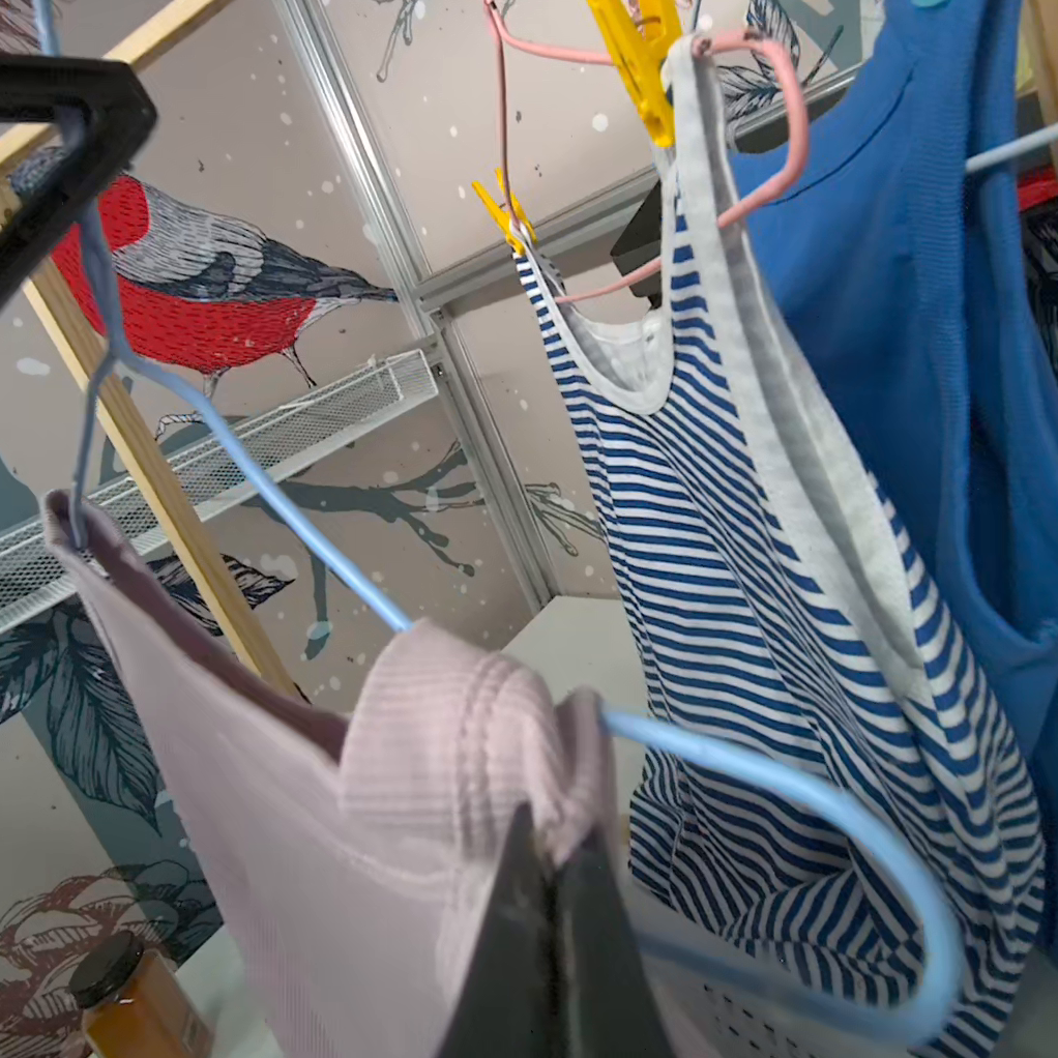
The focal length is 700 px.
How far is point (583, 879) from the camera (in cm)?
7.8
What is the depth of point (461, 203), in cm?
81.6
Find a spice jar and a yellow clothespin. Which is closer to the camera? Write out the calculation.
Spice jar: pixel (139, 1019), depth: about 46.6 cm
Yellow clothespin: pixel (636, 43), depth: about 20.2 cm
Depths: 20.2 < 46.6
Closer to the camera: yellow clothespin
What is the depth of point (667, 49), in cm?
20.5
